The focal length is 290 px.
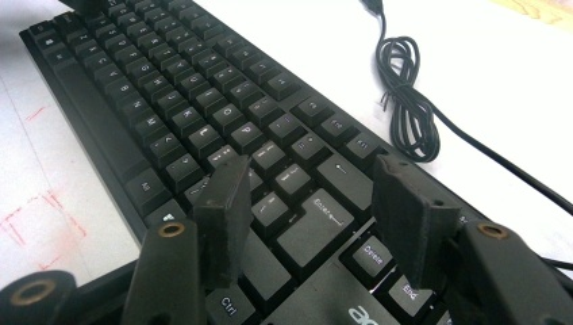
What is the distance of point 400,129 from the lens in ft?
0.62

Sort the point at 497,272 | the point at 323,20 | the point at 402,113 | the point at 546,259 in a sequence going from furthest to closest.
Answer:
the point at 323,20 > the point at 402,113 > the point at 546,259 > the point at 497,272

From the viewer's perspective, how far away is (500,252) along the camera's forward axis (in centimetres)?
6.0

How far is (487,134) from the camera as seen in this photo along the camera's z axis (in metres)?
0.19

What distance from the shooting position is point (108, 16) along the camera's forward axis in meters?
0.24

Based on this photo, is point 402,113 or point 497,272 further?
point 402,113

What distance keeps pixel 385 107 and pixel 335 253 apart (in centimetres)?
11.7

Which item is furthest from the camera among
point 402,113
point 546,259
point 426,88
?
point 426,88

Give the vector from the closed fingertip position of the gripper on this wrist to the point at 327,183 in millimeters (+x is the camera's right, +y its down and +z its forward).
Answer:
(12, 4, 32)

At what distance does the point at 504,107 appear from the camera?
0.20m

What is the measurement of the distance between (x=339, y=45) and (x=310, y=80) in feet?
0.17

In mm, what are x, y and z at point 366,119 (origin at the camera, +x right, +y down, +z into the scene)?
(54, -28, 196)

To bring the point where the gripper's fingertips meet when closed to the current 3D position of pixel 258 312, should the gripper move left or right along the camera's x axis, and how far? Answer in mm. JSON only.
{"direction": "left", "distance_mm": 20}

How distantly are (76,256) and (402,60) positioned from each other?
247 mm

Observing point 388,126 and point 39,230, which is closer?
point 39,230

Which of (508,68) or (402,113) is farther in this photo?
(508,68)

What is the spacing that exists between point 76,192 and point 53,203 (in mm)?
12

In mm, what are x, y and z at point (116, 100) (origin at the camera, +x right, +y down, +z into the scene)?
(-104, -38, 180)

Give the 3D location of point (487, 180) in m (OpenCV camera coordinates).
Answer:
(0.115, 0.011, 0.167)

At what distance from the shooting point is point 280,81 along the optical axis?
0.602ft

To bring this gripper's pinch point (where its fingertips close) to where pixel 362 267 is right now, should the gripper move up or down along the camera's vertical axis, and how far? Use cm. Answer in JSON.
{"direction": "down", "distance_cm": 3.7}

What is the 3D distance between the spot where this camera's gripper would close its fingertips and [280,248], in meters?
0.04

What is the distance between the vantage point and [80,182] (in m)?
0.17

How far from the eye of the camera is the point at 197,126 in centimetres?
16.8

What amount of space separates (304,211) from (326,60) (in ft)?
0.47

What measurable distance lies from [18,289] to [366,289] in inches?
4.30

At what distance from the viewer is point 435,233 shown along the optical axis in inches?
2.78
